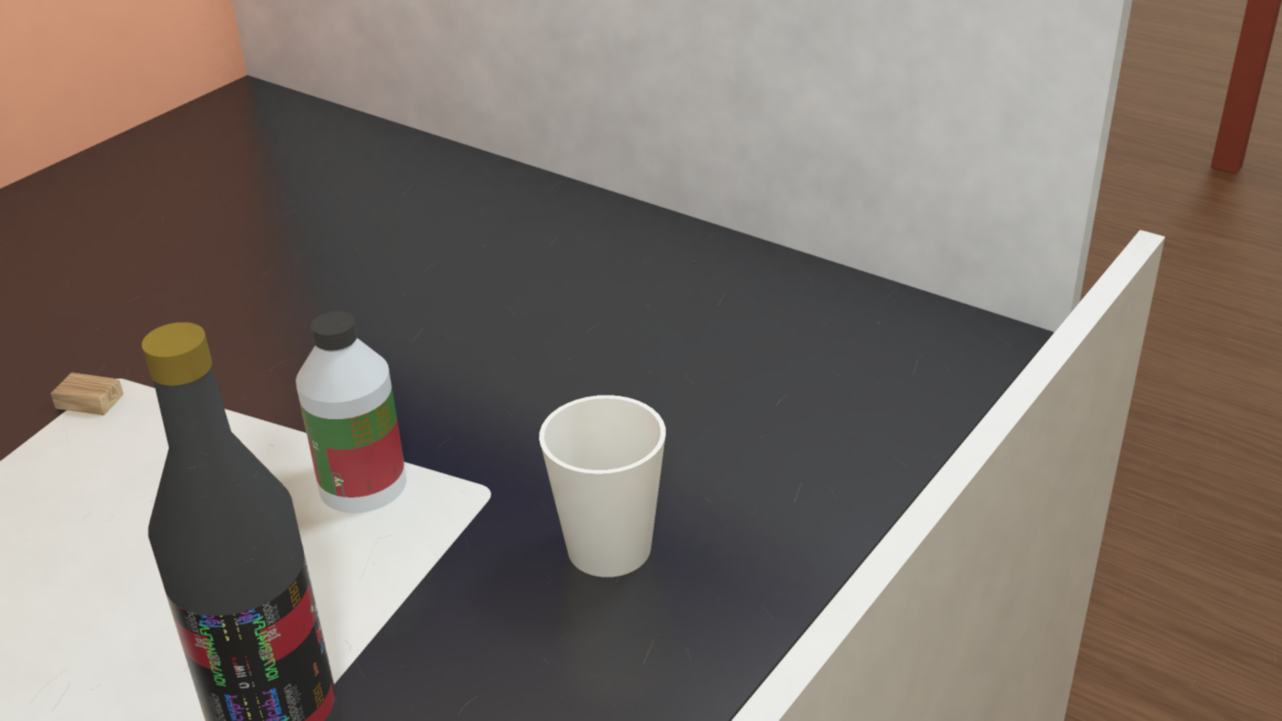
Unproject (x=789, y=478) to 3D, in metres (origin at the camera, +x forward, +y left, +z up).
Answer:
(1.059, -0.111, -0.088)

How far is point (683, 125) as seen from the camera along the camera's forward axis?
4.385 ft

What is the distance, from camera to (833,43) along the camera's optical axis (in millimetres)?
1194

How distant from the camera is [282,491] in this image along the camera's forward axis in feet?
2.496

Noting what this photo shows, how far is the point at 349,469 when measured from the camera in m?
1.018

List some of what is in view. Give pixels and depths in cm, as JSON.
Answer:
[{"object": "bottle", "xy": [231, 554], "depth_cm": 73.0}, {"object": "block", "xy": [87, 393], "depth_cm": 114.5}]

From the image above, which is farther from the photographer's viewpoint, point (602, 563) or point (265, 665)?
point (602, 563)

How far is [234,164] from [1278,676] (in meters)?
1.613

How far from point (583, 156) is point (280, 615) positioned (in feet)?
2.505

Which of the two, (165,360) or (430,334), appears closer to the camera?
(165,360)

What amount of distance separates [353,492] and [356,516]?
0.020 meters

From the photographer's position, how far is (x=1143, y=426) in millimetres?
2549

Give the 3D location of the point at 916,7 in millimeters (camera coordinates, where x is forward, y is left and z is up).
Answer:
(1132, -219, 282)

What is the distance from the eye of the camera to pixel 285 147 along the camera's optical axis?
1538mm

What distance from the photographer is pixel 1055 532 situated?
114.0 cm

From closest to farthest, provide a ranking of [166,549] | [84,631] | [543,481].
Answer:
[166,549], [84,631], [543,481]

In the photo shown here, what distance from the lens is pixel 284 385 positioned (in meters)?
1.176

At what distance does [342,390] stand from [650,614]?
26.3 centimetres
